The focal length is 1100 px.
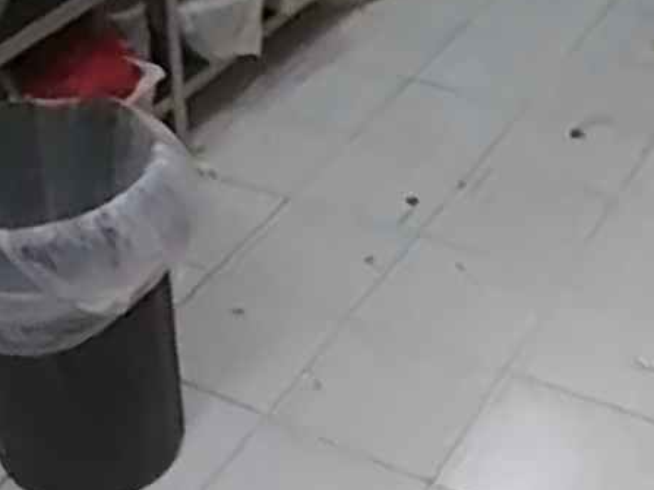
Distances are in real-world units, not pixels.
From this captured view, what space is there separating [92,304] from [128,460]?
1.266 ft

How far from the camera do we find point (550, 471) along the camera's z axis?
6.446 ft

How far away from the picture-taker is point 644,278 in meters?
2.300

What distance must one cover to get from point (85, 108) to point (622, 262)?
117.3 cm

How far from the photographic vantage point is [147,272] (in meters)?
1.617

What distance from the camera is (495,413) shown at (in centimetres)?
207.0

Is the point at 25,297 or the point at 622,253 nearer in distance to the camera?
the point at 25,297

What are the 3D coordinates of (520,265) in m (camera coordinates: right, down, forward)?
(0.389, 0.043, 2.367)

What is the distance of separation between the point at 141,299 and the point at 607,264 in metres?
1.087

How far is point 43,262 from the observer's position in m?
1.496

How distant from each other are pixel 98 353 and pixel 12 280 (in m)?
0.233

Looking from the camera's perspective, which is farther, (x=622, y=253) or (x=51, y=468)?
(x=622, y=253)

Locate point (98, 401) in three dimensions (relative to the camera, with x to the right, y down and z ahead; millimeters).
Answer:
(-372, 257, 1769)

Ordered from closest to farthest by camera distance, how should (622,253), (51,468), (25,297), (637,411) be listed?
(25,297) < (51,468) < (637,411) < (622,253)

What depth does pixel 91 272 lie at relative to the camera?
1.550 m

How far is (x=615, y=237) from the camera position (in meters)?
2.421

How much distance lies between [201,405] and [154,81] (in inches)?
32.93

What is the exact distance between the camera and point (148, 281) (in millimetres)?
1626

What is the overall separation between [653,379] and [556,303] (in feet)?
0.793

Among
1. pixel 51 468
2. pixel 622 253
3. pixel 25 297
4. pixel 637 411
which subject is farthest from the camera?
pixel 622 253

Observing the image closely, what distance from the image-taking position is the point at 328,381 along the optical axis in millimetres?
2124

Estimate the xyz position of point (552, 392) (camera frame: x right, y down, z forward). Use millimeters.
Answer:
(402, 270, 2098)

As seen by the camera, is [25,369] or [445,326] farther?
[445,326]
